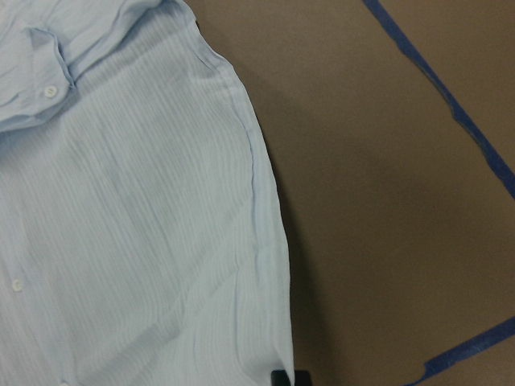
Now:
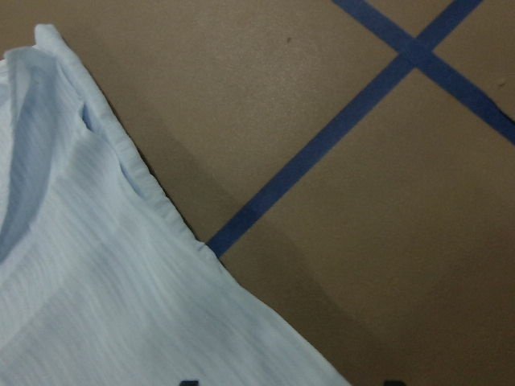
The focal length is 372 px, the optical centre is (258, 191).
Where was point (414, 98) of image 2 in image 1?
out of view
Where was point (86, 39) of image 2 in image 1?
out of view
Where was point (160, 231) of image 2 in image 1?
out of view
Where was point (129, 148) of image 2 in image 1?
out of view
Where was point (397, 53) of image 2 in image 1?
out of view
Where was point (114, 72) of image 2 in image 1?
out of view
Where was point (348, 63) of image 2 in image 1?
out of view
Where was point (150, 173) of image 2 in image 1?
out of view
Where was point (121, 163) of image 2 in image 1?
out of view
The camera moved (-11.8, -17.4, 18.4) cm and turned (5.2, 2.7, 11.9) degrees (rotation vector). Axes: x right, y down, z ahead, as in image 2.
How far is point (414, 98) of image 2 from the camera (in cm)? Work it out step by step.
Match in image 1: out of view, so can't triangulate
Depth ≈ 17.2 cm
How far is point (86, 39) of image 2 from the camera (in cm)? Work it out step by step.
Match in image 1: out of view, so can't triangulate
Depth ≈ 22.5 cm
